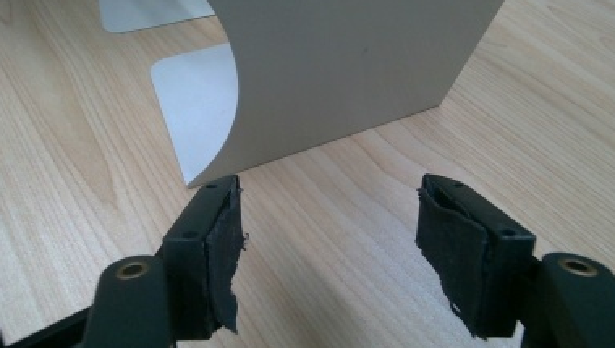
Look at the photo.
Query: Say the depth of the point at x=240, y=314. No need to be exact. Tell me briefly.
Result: Depth: 13 centimeters.
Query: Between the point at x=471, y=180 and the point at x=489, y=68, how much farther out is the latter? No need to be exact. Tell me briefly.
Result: That's about 4 centimeters.
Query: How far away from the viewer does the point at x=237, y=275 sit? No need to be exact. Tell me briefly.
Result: Its depth is about 14 centimeters.
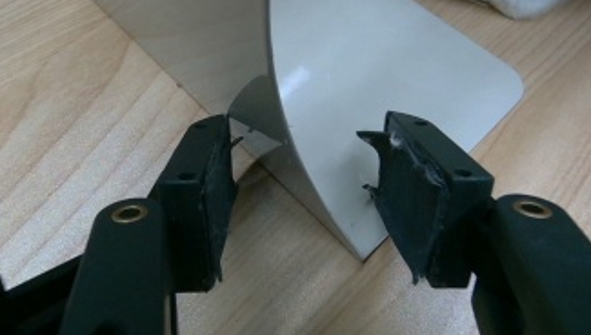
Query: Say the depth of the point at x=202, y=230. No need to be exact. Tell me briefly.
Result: Depth: 7 centimeters.
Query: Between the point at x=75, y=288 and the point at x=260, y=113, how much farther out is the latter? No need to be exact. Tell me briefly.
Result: That's about 3 centimeters.
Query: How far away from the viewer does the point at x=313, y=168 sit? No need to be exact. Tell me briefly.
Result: Its depth is about 11 centimeters.
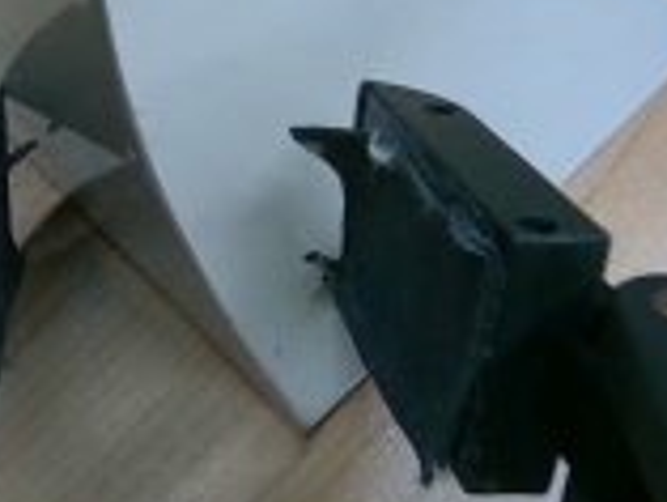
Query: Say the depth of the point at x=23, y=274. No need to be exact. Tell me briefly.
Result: Depth: 10 centimeters.
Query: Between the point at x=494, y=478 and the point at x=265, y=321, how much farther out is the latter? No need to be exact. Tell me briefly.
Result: That's about 3 centimeters.
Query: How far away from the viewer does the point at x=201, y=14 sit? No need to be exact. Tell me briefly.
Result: Its depth is about 12 centimeters.
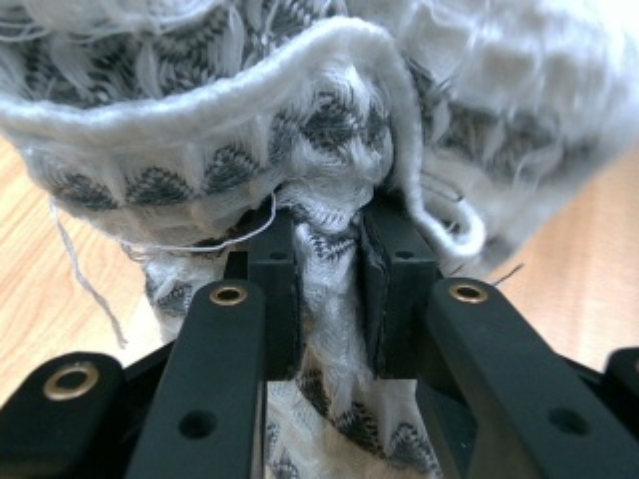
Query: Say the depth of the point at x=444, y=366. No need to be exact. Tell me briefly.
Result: Depth: 7 centimeters.
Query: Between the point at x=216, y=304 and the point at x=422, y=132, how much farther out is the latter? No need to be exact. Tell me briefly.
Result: That's about 2 centimeters.
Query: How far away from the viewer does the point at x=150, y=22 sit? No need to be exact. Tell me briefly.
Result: Its depth is about 7 centimeters.
